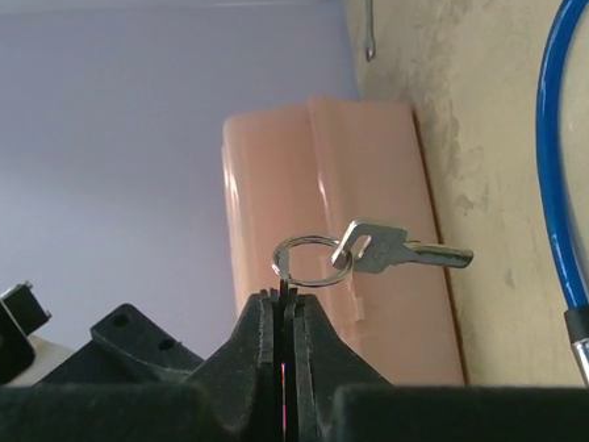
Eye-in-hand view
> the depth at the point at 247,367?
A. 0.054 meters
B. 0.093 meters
B
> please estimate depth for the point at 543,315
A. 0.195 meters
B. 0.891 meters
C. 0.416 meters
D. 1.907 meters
C
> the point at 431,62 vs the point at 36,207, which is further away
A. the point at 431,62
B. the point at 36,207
B
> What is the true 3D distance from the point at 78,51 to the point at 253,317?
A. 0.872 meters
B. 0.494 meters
A
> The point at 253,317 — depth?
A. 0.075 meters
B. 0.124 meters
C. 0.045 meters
B
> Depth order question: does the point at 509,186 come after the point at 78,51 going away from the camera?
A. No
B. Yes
A
